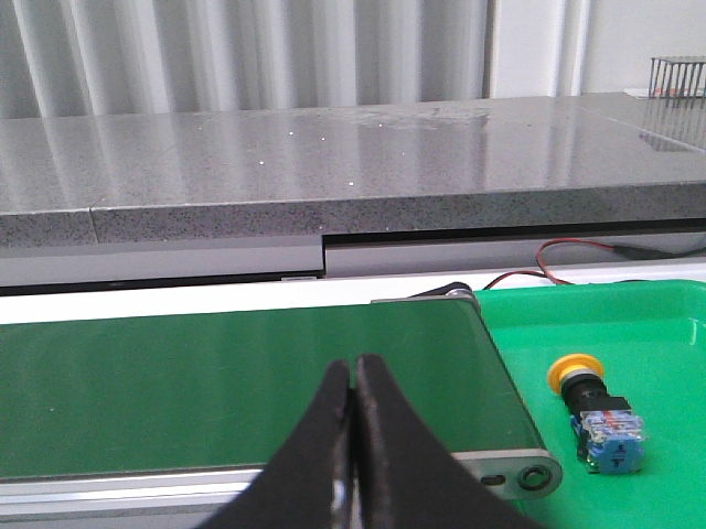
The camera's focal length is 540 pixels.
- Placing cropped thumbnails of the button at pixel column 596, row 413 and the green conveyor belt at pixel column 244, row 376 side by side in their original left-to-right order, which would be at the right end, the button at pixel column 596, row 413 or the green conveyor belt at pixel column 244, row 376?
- the button
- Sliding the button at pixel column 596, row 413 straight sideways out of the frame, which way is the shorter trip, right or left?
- right
